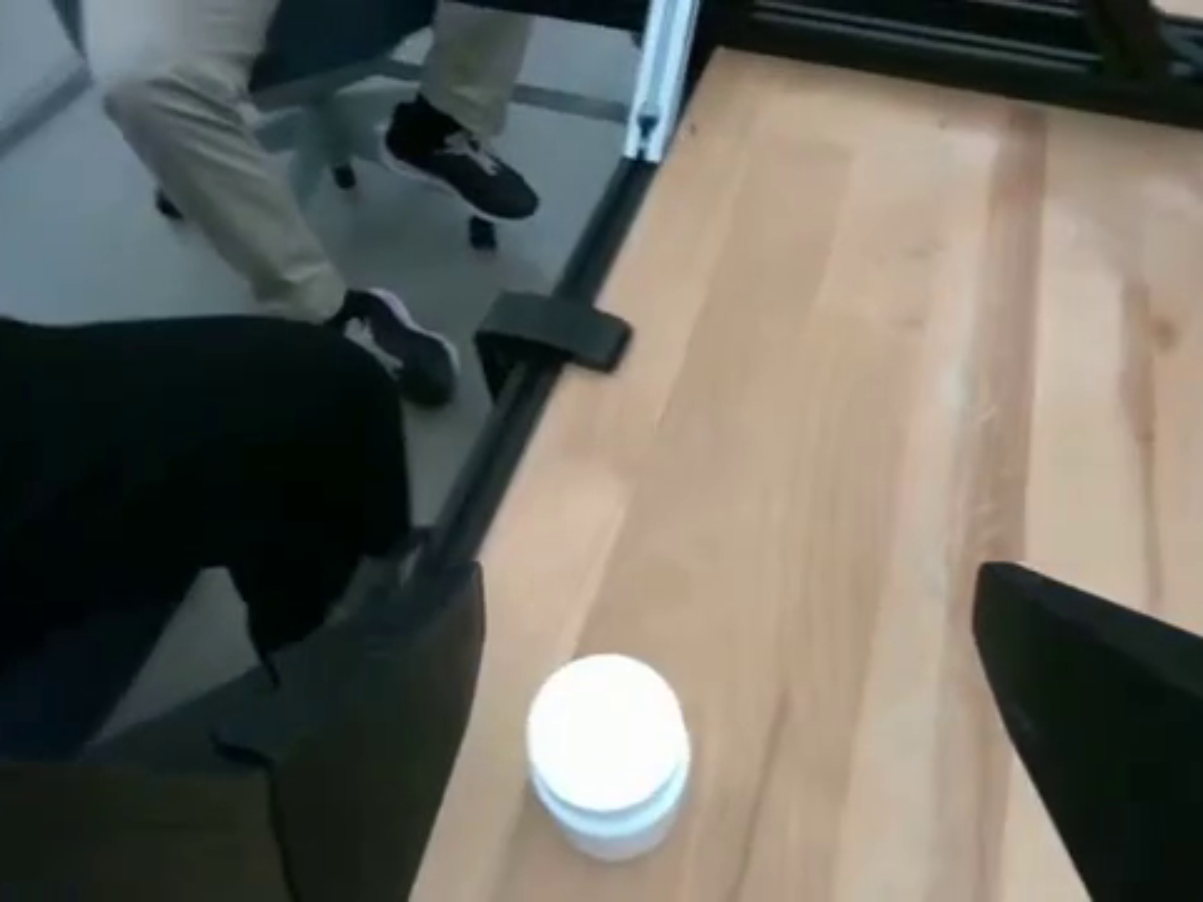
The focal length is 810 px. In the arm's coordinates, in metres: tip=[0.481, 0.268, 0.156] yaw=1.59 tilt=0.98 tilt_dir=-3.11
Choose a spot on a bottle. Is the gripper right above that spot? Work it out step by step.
Bottle: at (605, 747)
Spot straight below the gripper: (698, 824)
Error right in the image ≈ -0.022 m
Error up in the image ≈ 0.002 m
Image right, in the arm's axes = (cos(yaw), sin(yaw)) = (cos(1.59), sin(1.59)) = (-0.019, 1.000)
Image up, in the arm's axes = (-sin(yaw), cos(yaw)) = (-1.000, -0.019)
Move = error right × image right + error up × image up = -0.022 × (-0.019, 1.000) + 0.002 × (-1.000, -0.019) = (-0.002, -0.022) m
Target = tip + move = (0.481, 0.268) + (-0.002, -0.022) = (0.479, 0.246) m
Distance to move = √((-0.002)² + (-0.022)²) = 0.022 m
Lined up (within 0.02 m)? 0.022 ≥ 0.02, so no
